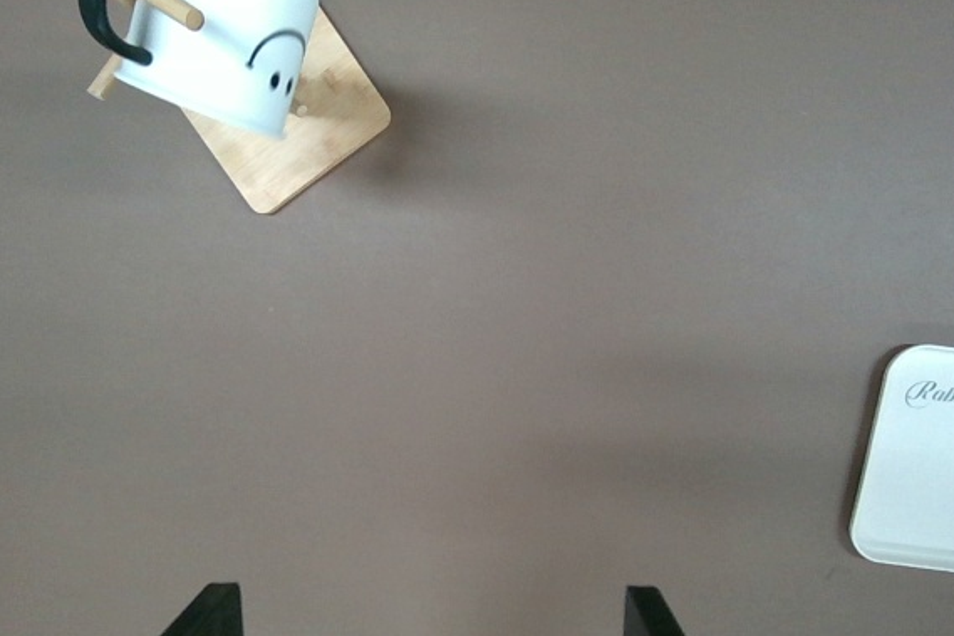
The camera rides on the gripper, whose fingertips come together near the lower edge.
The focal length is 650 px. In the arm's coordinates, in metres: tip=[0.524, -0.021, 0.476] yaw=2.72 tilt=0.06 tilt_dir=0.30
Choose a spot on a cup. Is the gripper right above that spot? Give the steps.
Cup: pixel (232, 69)
Where the gripper would land: (487, 374)
Error right in the picture ≈ -0.121 m
Error up in the picture ≈ 0.198 m
Picture right, in the arm's axes = (cos(yaw), sin(yaw)) = (cos(2.72), sin(2.72)) = (-0.912, 0.409)
Picture up, in the arm's axes = (-sin(yaw), cos(yaw)) = (-0.409, -0.912)
Move = error right · picture right + error up · picture up = -0.121 · (-0.912, 0.409) + 0.198 · (-0.409, -0.912) = (0.029, -0.230) m
New position = tip + move = (0.524, -0.021) + (0.029, -0.230) = (0.553, -0.251) m
Length of the move = √(0.029² + (-0.230)²) = 0.232 m
Lined up (within 0.02 m)? 0.232 ≥ 0.02, so no
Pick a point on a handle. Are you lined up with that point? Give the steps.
Handle: pixel (103, 31)
Where the gripper would land: (487, 374)
Error right in the picture ≈ -0.175 m
Error up in the picture ≈ 0.211 m
Picture right, in the arm's axes = (cos(yaw), sin(yaw)) = (cos(2.72), sin(2.72)) = (-0.912, 0.409)
Picture up, in the arm's axes = (-sin(yaw), cos(yaw)) = (-0.409, -0.912)
Move = error right · picture right + error up · picture up = -0.175 · (-0.912, 0.409) + 0.211 · (-0.409, -0.912) = (0.073, -0.264) m
New position = tip + move = (0.524, -0.021) + (0.073, -0.264) = (0.597, -0.285) m
Length of the move = √(0.073² + (-0.264)²) = 0.274 m
Lined up (within 0.02 m)? 0.274 ≥ 0.02, so no
